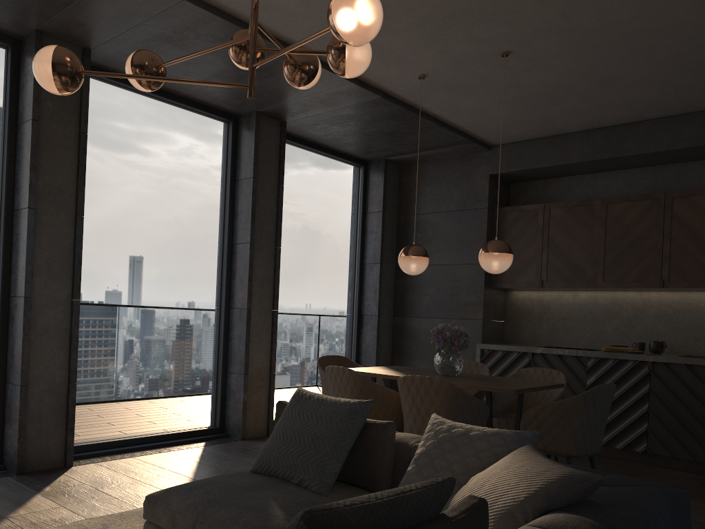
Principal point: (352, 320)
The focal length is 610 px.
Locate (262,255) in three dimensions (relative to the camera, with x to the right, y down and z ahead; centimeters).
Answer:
(-84, -60, 570)

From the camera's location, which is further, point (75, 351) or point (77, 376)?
point (77, 376)

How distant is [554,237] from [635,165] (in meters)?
0.99

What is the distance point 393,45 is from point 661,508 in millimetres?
3422

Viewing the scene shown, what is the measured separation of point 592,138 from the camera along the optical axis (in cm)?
577

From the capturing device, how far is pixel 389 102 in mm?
5169

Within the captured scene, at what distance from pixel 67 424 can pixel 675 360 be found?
4855 mm

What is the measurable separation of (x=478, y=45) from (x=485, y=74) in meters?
0.48

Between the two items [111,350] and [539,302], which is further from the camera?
[539,302]

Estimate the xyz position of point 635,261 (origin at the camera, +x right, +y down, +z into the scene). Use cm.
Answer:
(262, -54, 562)

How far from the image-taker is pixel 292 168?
6.30m

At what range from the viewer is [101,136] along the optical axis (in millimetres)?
4765

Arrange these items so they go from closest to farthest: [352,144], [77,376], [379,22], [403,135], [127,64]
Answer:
1. [379,22]
2. [127,64]
3. [77,376]
4. [403,135]
5. [352,144]

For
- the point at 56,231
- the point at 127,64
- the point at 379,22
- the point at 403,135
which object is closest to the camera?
the point at 379,22

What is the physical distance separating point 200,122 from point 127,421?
8.83 ft

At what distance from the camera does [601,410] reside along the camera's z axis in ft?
12.0

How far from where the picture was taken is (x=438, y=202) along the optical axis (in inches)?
271

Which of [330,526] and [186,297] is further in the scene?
[186,297]

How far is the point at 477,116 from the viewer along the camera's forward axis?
5.57m

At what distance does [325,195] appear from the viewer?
669cm

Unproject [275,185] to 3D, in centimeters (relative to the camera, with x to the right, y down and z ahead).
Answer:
(-73, -128, 579)

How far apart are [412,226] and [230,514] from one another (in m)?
5.18

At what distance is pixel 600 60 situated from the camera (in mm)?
4292
